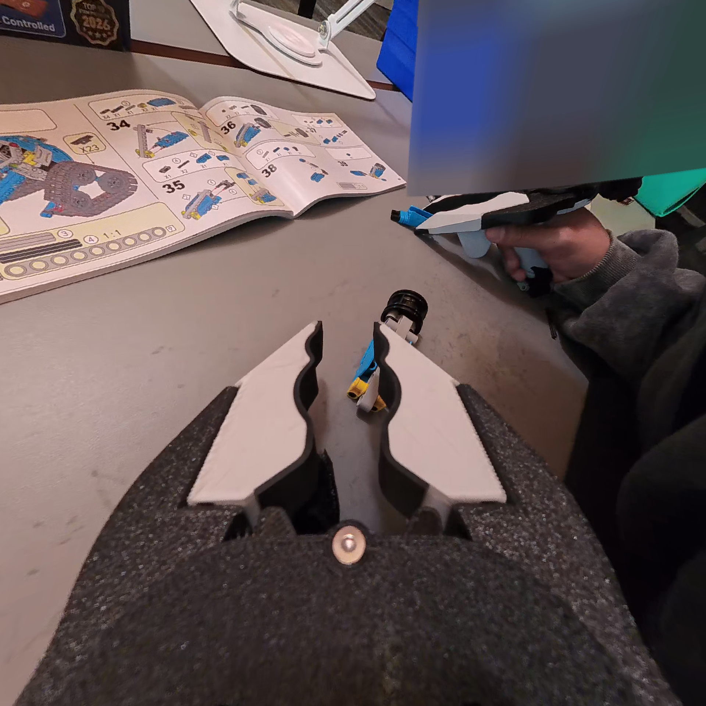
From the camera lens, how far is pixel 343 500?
0.154 m

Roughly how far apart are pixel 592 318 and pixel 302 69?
1.506ft

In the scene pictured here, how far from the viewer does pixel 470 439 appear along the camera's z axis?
76mm

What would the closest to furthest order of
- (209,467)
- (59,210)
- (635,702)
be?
1. (635,702)
2. (209,467)
3. (59,210)

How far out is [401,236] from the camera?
0.299 metres

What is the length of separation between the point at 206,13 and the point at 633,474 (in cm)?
61.5

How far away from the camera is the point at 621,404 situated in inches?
11.18

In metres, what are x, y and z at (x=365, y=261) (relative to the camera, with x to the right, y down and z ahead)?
(0.011, -0.079, 0.255)

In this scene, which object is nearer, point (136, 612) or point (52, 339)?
point (136, 612)

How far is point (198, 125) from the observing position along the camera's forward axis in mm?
225

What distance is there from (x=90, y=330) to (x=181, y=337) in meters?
0.038

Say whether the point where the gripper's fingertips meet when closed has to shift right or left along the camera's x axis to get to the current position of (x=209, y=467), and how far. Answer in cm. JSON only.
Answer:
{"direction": "left", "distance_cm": 3.3}

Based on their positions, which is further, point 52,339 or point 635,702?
point 52,339

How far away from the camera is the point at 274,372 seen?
99mm

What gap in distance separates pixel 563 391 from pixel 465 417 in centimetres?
26.9

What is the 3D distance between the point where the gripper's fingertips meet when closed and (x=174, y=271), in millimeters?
114

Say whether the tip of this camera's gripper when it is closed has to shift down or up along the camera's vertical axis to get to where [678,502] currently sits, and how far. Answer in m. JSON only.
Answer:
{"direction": "down", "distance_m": 0.103}

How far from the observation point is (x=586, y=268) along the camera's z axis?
0.304 metres

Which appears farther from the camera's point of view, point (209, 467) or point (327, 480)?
point (327, 480)

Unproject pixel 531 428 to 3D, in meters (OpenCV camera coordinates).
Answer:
(0.147, 0.062, 0.243)

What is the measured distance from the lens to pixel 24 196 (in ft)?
0.511

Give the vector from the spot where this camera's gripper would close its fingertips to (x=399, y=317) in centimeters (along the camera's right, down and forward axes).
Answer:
(3.3, -1.1, 5.5)

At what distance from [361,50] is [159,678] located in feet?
2.515

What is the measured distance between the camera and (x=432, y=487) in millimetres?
65

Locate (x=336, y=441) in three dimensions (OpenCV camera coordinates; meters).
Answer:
(-0.009, 0.050, 0.168)

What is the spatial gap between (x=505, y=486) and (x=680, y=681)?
0.676 feet

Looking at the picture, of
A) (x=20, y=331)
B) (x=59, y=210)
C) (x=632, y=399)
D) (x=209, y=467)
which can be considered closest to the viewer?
(x=209, y=467)
